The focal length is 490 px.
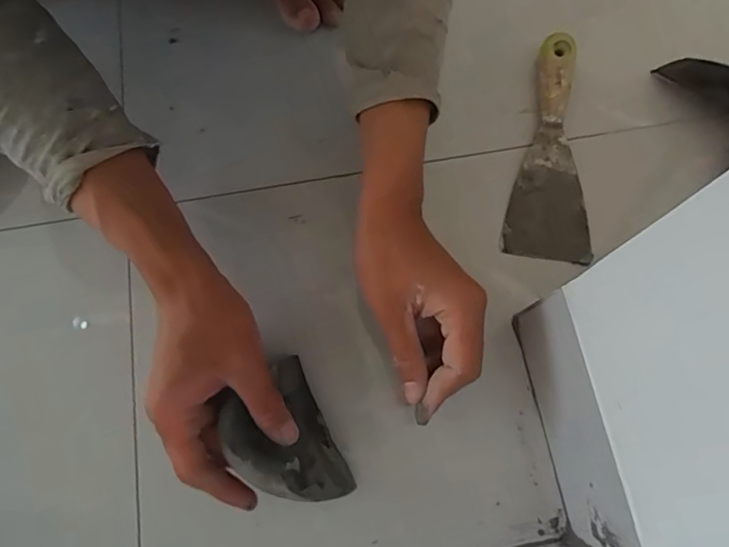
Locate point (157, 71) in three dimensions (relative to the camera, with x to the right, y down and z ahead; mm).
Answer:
(-191, -186, 454)

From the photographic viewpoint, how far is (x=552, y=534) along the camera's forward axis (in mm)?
338

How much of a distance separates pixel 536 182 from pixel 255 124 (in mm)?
266

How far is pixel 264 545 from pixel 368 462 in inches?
3.51

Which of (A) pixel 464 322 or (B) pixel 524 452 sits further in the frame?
(B) pixel 524 452

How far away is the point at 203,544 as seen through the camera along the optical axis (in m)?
0.340

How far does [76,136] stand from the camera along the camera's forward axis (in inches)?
11.97

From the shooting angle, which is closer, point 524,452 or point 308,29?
point 524,452

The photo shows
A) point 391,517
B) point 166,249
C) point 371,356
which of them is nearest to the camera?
point 166,249

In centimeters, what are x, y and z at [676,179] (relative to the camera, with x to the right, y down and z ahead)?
(27.8, -8.4, 43.8)

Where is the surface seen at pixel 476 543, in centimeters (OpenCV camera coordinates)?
(7.6, 18.4, 33.6)

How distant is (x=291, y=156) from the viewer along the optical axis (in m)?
0.488

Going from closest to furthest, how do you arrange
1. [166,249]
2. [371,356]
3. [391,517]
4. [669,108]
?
[166,249] < [391,517] < [371,356] < [669,108]

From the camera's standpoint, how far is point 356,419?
0.372 metres

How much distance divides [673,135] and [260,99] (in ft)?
1.252

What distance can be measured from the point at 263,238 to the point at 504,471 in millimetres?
254

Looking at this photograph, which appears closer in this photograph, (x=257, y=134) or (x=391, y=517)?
(x=391, y=517)

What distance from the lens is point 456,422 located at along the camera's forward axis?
1.217 ft

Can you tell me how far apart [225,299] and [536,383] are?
22.9cm

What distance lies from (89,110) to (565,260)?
359 millimetres

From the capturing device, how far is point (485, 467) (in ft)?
1.168

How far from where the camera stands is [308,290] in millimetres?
398

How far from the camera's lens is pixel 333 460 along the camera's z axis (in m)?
0.336
